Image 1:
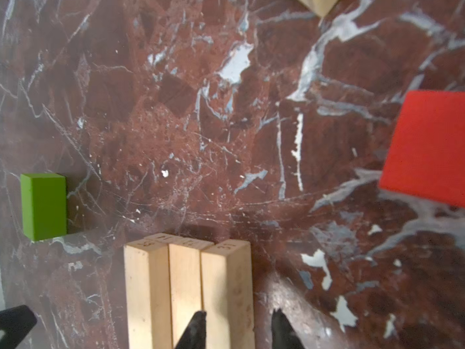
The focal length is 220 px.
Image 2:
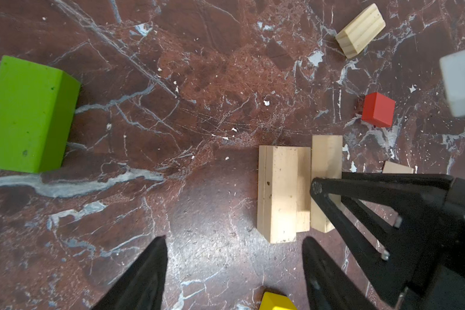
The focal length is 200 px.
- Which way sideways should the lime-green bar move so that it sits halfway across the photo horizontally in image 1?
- Right
